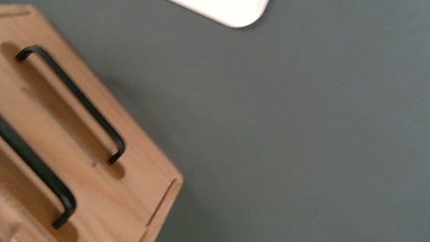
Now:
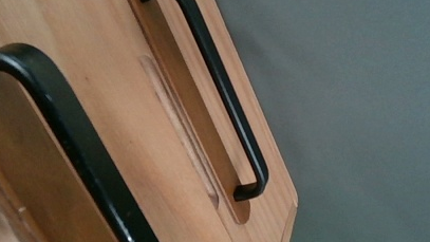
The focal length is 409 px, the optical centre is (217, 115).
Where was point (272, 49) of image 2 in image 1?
[125, 78]
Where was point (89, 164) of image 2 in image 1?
out of view
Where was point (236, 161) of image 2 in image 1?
[106, 143]
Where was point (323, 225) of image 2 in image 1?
[207, 191]
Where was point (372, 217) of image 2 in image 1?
[233, 171]
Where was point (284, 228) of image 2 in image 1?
[167, 191]
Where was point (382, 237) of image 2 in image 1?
[247, 184]
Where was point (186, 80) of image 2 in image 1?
[58, 99]
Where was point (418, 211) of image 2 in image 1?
[258, 155]
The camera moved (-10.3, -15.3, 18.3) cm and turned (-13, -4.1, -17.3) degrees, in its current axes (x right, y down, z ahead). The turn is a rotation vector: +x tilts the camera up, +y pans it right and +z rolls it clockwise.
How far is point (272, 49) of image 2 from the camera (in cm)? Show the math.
Match in image 1: (125, 78)
Lens distortion: small
With the camera's turn undone = (125, 78) rotated by (13, 4.1, 17.3) degrees = (181, -40)
Parallax in x = 181 - 272 = -91 px
Pixels from centre = 181 - 217 = -36 px
Depth = (focal length * move right - pixels from centre * move ahead) / parallax = (409 * (-10.3) - (-36) * 18.3) / (-91) = (-4212.7 - (-658.8)) / (-91) = -3553.9 / (-91) = 39.1 cm
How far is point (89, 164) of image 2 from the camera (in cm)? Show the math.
Match in image 1: out of view, so can't triangulate
Estimated depth: about 14.2 cm
